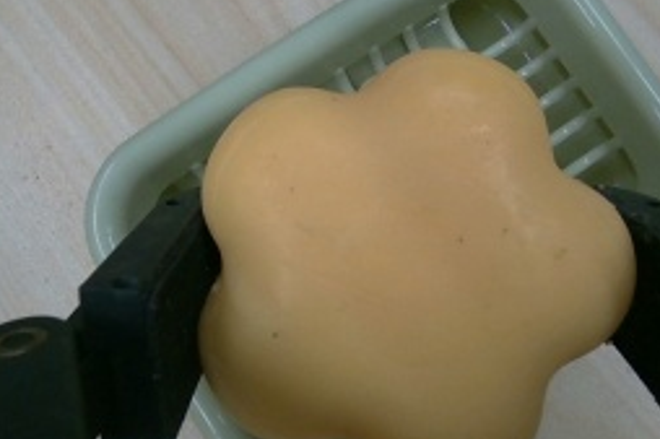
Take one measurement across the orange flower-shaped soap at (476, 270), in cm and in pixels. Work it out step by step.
Physical size ≈ 5.6 cm
Edges: (225, 266), (633, 273)
Size in the image = sqrt((633 - 225)^2 + (273 - 266)^2) = 408 px
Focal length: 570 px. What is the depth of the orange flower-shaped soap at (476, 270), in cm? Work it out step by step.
Distance = focal length * physical size / size in the image = 570 * 5.6 / 408 = 7.8 cm
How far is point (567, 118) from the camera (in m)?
0.139
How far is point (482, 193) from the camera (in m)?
0.073
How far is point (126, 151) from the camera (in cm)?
11.9
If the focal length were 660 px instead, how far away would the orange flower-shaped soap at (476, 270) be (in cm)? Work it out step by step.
Distance = focal length * physical size / size in the image = 660 * 5.6 / 408 = 9.1 cm
